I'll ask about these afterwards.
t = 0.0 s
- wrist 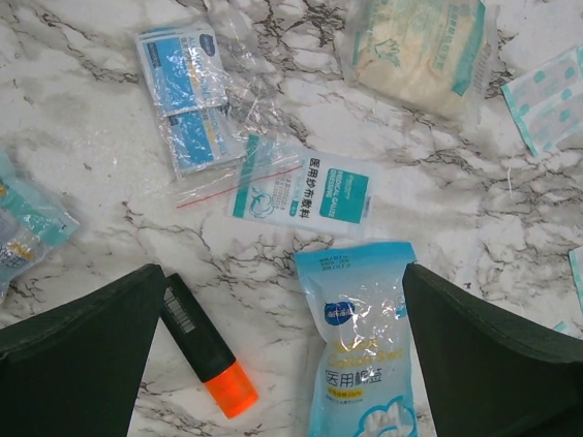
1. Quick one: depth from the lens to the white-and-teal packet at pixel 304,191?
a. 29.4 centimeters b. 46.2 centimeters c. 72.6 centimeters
a.
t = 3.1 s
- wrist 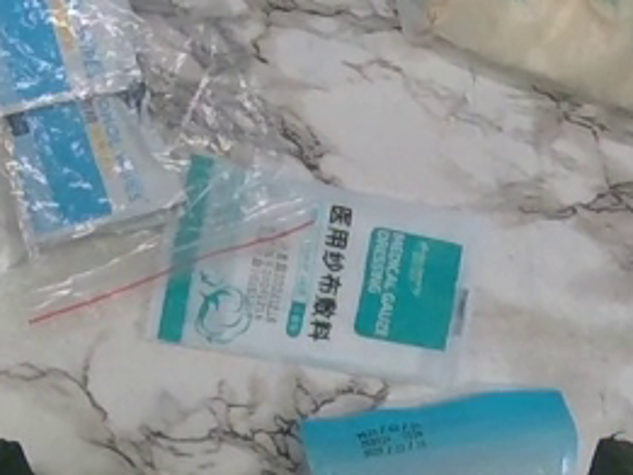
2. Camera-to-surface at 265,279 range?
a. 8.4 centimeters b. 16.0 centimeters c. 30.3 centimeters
c.
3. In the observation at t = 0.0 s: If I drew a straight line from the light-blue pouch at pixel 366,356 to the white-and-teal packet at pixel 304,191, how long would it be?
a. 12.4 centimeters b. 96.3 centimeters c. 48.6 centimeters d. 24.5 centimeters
a.
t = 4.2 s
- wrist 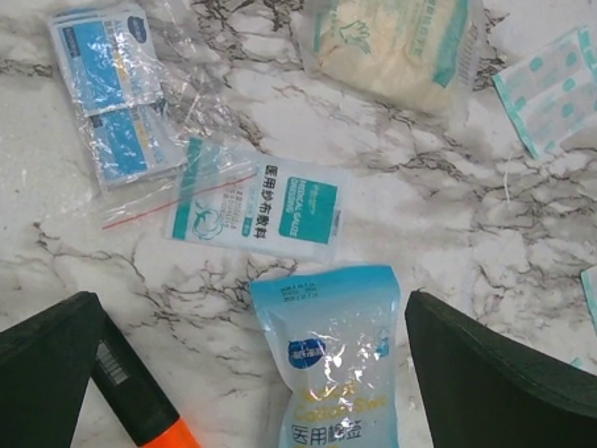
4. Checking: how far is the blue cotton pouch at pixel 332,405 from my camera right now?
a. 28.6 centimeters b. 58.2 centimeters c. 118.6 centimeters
a.
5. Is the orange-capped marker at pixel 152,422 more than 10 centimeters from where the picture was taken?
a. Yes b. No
a.
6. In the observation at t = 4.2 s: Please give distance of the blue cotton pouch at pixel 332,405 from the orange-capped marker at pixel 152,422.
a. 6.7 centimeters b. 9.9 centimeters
b.
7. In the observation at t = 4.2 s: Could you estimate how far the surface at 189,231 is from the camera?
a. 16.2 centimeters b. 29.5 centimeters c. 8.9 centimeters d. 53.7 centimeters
b.
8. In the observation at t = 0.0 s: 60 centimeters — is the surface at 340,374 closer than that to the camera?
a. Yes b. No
a.
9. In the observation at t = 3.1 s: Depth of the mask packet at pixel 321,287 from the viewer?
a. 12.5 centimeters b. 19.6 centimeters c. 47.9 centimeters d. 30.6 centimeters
d.
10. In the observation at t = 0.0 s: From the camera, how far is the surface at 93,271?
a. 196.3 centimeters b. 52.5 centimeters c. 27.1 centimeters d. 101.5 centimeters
c.
